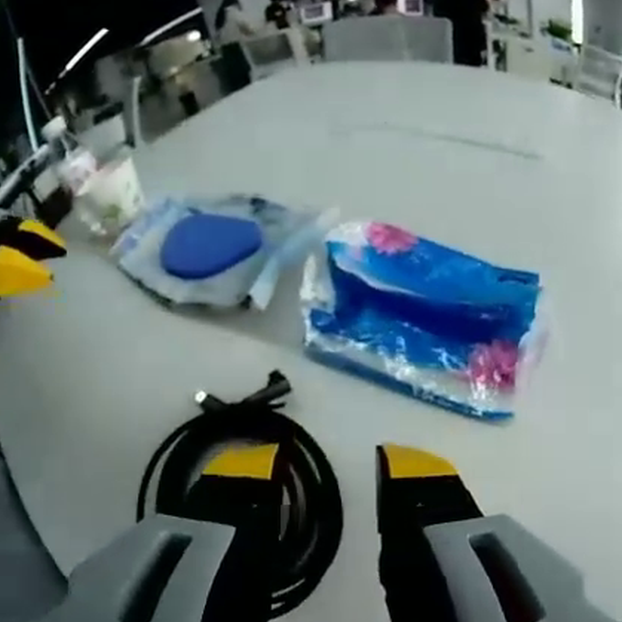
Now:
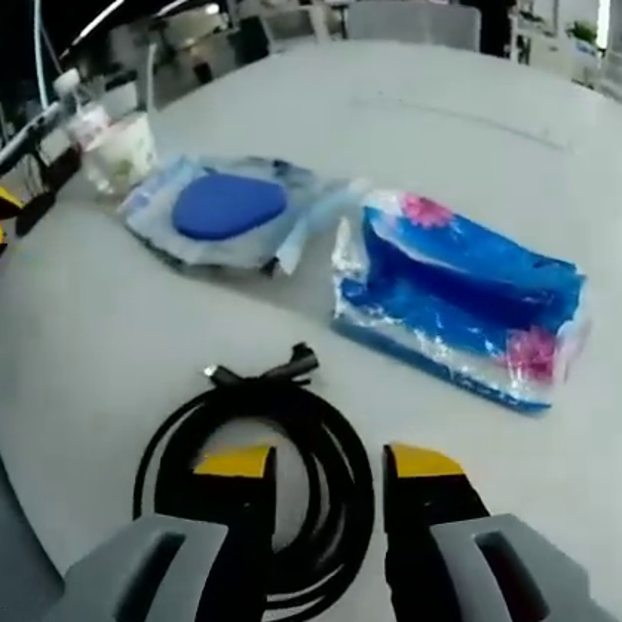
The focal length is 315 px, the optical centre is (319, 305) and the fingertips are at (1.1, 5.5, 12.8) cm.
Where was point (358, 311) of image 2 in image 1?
[326, 338]
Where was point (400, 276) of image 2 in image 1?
[365, 304]
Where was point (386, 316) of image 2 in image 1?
[353, 342]
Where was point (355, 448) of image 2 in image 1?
[324, 466]
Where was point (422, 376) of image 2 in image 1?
[388, 394]
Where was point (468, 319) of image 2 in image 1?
[430, 339]
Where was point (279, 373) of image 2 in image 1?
[258, 397]
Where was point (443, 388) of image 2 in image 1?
[407, 404]
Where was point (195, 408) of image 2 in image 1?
[186, 432]
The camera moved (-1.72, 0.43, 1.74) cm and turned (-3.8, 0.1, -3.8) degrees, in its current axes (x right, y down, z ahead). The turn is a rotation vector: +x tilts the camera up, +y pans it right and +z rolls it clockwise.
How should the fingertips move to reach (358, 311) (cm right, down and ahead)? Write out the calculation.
In image 1: (326, 338)
Lens distortion: small
Corrected for the turn = (326, 338) rotated by (3.8, -0.1, 3.8) degrees = (324, 317)
Parallax in x = 324 - 358 = -34 px
Pixels from centre = 324 - 319 = 5 px
Depth = (focal length * move right - pixels from centre * move ahead) / parallax = (315 * (-1.72) - 5 * 1.74) / (-34) = (-541.8 - 8.7) / (-34) = -550.5 / (-34) = 16.2 cm
Right of the camera = (x - centre x) * depth / focal length = (358 - 319) * 16.2 / 315 = 2.0 cm
Down from the camera = (y - centre y) * depth / focal length = (311 - 305) * 16.2 / 315 = 0.3 cm
Offset = (right, down, depth) - fingertips = (2.0, 0.3, 16.2) - (1.1, 5.5, 12.8) = (0.9, -5.2, 3.4) cm
Is that point where the fingertips would close? no
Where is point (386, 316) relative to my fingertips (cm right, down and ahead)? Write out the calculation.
In image 1: (353, 342)
Lens distortion: small
Corrected for the turn = (353, 342) rotated by (3.8, -0.1, 3.8) degrees = (350, 323)
Parallax in x = 350 - 386 = -36 px
Pixels from centre = 350 - 319 = 31 px
Depth = (focal length * move right - pixels from centre * move ahead) / parallax = (315 * (-1.72) - 31 * 1.74) / (-36) = (-541.8 - 53.94) / (-36) = -595.74 / (-36) = 16.5 cm
Right of the camera = (x - centre x) * depth / focal length = (386 - 319) * 16.5 / 315 = 3.5 cm
Down from the camera = (y - centre y) * depth / focal length = (316 - 305) * 16.5 / 315 = 0.6 cm
Offset = (right, down, depth) - fingertips = (3.5, 0.6, 16.5) - (1.1, 5.5, 12.8) = (2.4, -4.9, 3.7) cm
Is that point where the fingertips would close? no
